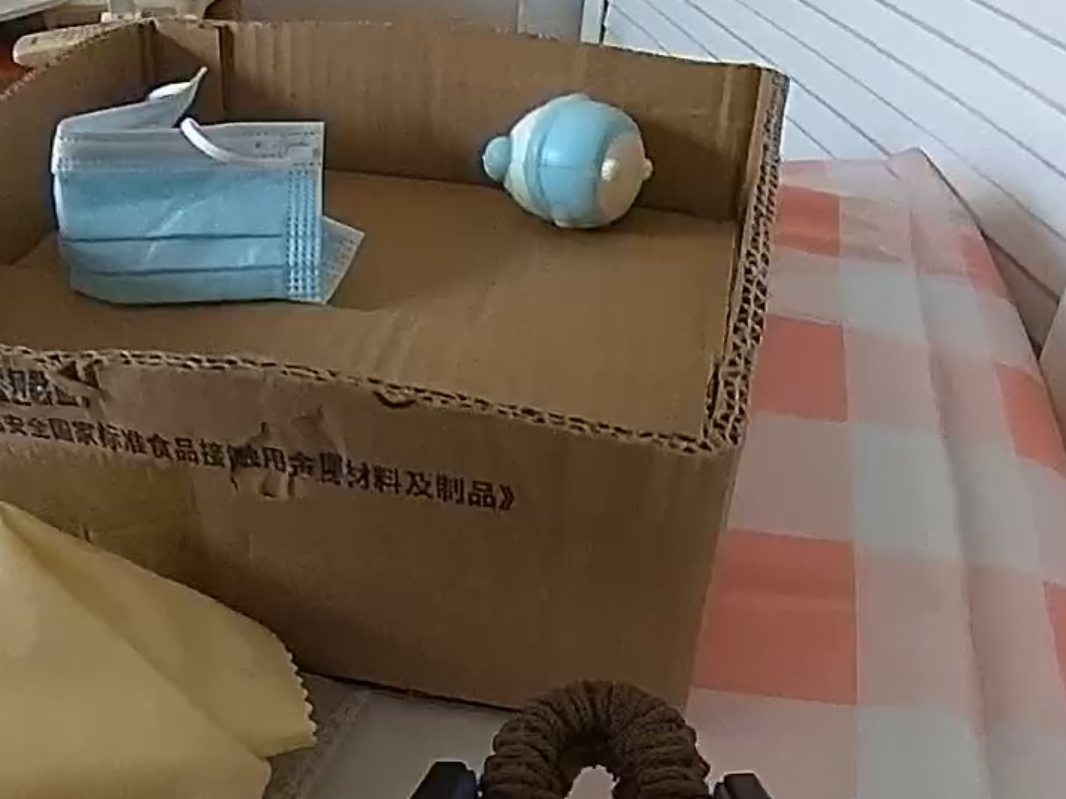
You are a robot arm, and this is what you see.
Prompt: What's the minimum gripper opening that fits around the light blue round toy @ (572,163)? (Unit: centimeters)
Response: 4.7 cm.

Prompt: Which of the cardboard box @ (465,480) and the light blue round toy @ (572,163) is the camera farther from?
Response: The light blue round toy.

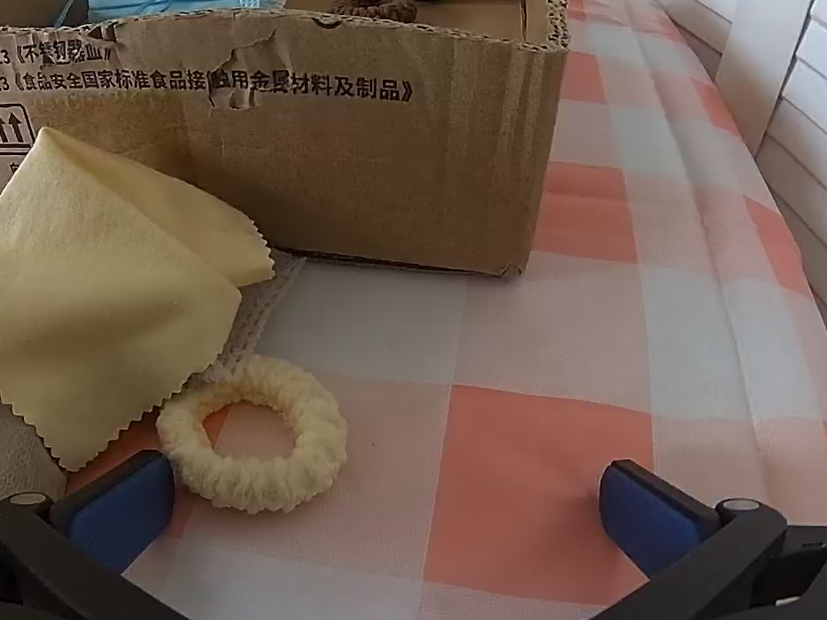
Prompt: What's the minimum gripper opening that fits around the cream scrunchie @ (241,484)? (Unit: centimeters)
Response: 4.1 cm.

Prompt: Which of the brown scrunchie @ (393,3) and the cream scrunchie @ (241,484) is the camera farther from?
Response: The brown scrunchie.

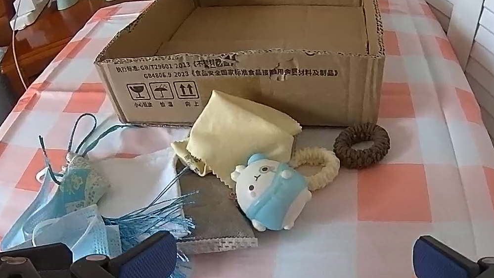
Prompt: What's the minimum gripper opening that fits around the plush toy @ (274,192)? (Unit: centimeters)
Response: 4.5 cm.

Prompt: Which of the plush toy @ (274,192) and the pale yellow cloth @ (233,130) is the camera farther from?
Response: The pale yellow cloth.

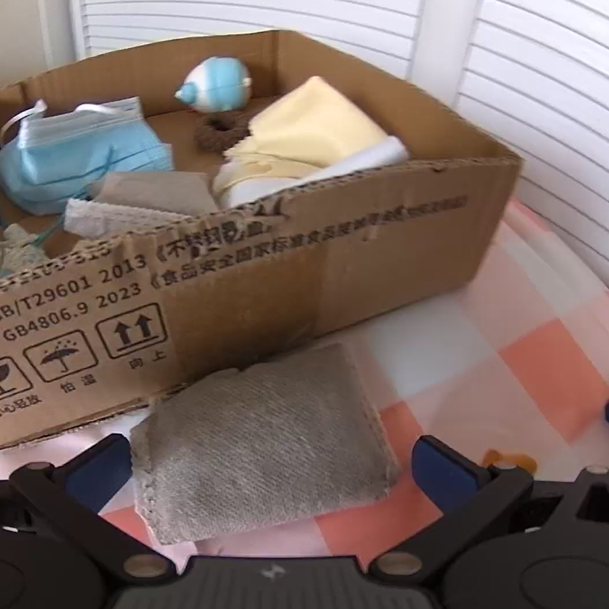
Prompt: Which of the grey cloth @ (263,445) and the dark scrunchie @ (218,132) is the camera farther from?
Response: The dark scrunchie.

